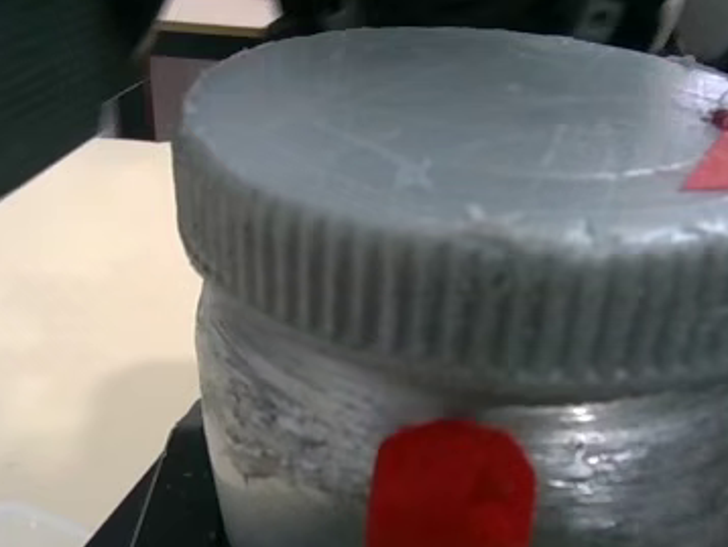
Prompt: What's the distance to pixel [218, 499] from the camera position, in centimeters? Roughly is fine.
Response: 7 centimeters.

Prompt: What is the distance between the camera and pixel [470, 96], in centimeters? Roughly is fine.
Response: 6 centimeters.

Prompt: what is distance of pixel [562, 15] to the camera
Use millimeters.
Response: 107 millimeters.

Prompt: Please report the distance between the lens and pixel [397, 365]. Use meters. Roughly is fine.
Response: 0.05 meters.

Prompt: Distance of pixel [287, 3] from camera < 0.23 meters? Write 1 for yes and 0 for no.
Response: 1

